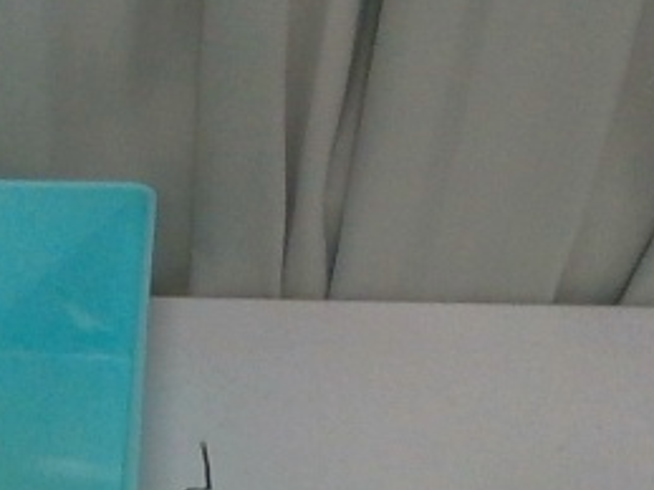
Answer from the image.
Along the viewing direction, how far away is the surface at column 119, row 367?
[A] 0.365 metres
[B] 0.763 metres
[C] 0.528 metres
[C]
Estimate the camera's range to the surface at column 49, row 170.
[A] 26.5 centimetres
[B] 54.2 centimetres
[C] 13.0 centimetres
[B]
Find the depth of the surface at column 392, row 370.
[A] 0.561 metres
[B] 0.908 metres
[A]
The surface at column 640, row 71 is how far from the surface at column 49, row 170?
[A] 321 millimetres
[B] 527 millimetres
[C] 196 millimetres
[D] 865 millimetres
[A]
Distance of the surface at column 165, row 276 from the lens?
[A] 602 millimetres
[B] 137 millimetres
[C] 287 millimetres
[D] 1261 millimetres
[A]
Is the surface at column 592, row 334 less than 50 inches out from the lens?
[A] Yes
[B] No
[A]
